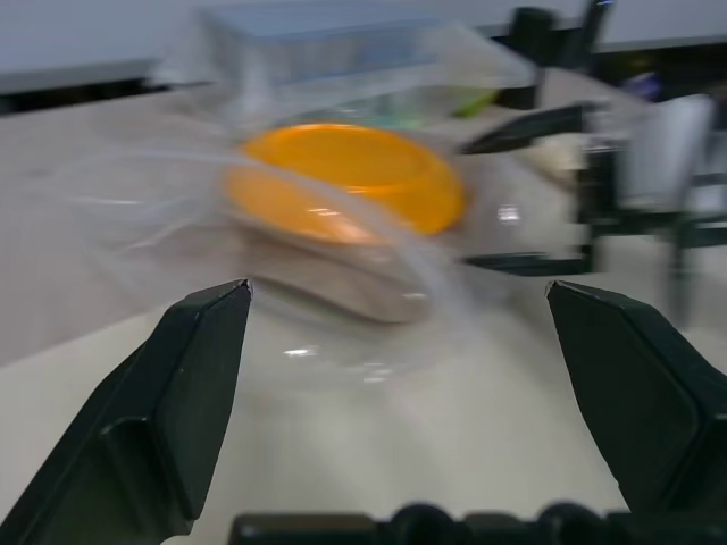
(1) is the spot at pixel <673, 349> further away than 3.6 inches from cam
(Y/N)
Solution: N
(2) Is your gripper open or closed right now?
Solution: Your gripper is open, with its two dark fingers spread apart.
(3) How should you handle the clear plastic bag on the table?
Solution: Pinch it gently by a loose edge, since it is thin and flexible and could slip or tear.
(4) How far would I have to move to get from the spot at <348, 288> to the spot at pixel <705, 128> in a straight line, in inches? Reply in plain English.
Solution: That's roughly 7.6 inches.
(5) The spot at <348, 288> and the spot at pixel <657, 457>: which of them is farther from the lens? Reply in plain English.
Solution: the spot at <348, 288>
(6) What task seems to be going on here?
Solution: It looks like a two-armed task involving the clear plastic bag, perhaps opening it or putting something in or taking something out.
